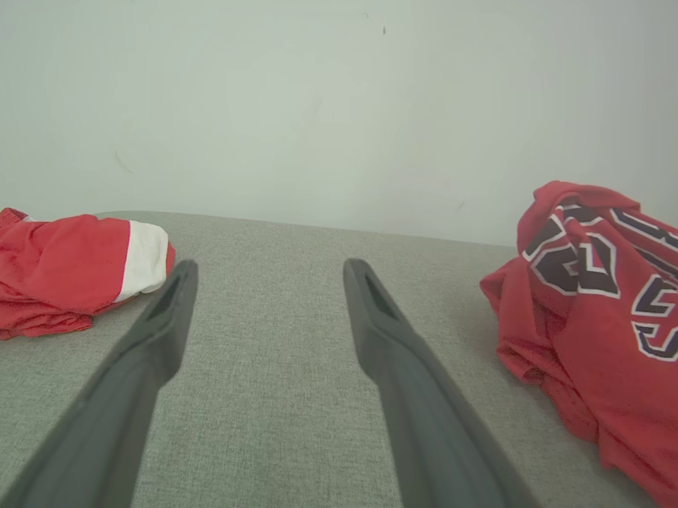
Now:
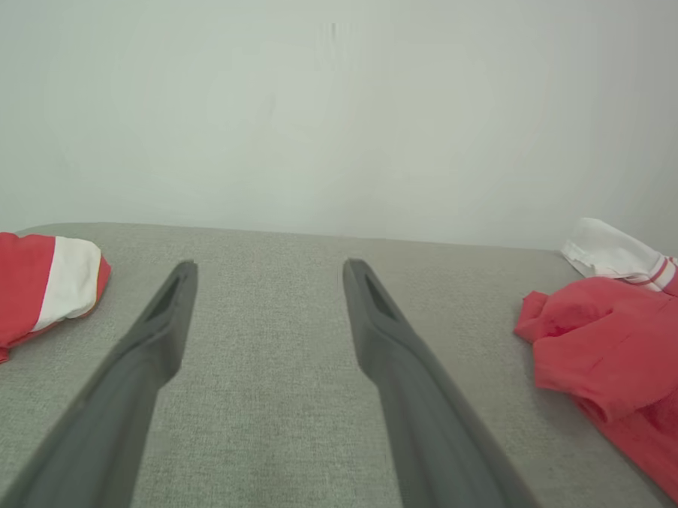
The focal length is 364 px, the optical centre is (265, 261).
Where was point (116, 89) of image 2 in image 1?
[173, 87]
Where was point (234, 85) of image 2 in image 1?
[286, 85]
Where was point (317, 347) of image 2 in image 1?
hidden
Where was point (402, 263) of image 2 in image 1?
[447, 260]
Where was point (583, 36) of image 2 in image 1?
[637, 42]
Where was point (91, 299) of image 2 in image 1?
[162, 277]
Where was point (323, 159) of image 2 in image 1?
[368, 158]
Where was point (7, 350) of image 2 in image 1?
[92, 318]
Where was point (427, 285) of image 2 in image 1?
[473, 282]
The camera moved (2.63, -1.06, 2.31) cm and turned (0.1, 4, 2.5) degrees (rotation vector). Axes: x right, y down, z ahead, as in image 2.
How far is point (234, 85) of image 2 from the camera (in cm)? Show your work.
Same point in image 1: (286, 85)
Lens distortion: small
With the camera's turn undone = (286, 85) rotated by (-0.1, -4, -2.5) degrees = (253, 86)
Shift in x = 253 - 234 = 19 px
Pixels from centre = 253 - 265 = -12 px
Depth = (focal length * move right - pixels from centre * move ahead) / shift = (364 * 2.63 - (-12) * 2.31) / 19 = (957.32 - (-27.72)) / 19 = 985.04 / 19 = 51.8 cm
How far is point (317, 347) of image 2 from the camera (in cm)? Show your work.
Same point in image 1: hidden, so can't triangulate
Depth by eye ~ 26.8 cm
